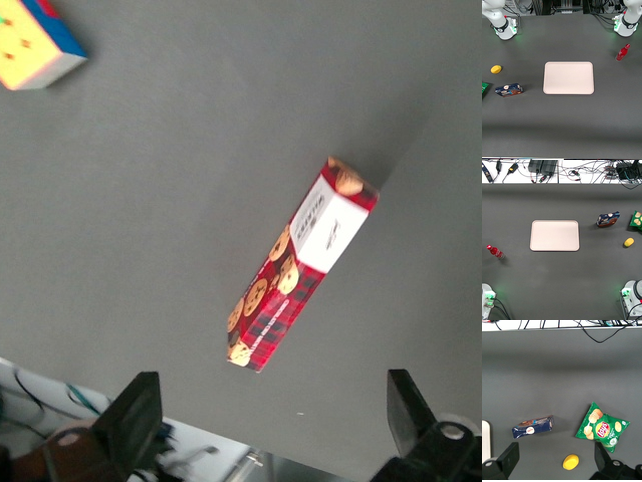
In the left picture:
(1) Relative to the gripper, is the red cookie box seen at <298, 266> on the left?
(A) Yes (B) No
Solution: (B)
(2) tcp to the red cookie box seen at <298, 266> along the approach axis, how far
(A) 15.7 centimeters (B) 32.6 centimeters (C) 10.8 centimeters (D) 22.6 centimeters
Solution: (D)
